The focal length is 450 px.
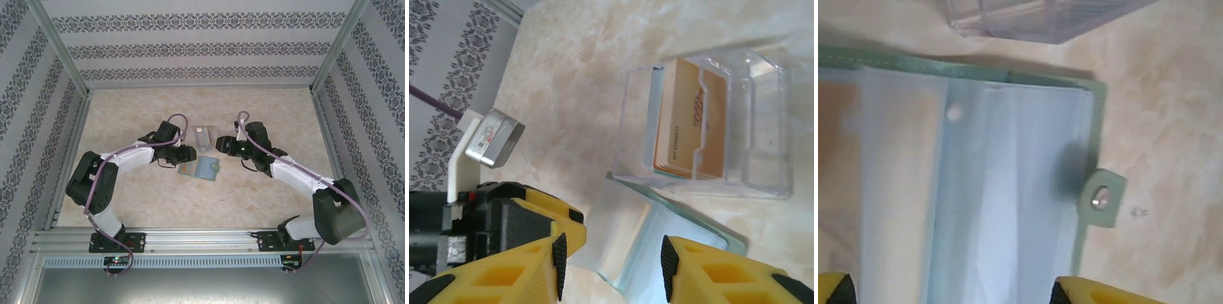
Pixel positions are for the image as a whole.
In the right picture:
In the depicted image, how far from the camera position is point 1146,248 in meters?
0.26

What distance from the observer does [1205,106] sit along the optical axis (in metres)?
0.27

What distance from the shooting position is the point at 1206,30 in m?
0.26

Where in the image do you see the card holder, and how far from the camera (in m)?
(899, 198), 0.144 m

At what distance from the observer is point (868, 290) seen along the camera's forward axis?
14.2 centimetres

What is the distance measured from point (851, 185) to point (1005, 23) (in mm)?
79

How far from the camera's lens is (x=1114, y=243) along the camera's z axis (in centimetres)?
23.5

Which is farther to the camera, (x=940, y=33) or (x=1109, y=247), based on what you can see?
(x=1109, y=247)

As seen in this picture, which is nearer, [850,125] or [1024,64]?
[850,125]

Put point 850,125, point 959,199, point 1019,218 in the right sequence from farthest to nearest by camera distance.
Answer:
point 1019,218 > point 959,199 > point 850,125

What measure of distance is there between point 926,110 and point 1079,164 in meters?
0.08

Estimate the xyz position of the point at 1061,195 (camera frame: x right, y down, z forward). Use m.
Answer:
(0.017, 0.018, 0.200)

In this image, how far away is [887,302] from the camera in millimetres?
148

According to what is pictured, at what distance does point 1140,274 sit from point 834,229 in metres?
0.18

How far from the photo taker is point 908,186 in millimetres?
145

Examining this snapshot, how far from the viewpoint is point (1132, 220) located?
0.24 metres

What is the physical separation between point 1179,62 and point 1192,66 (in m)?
0.01

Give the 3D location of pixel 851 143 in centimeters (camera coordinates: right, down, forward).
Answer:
(-5.0, -0.2, 12.9)
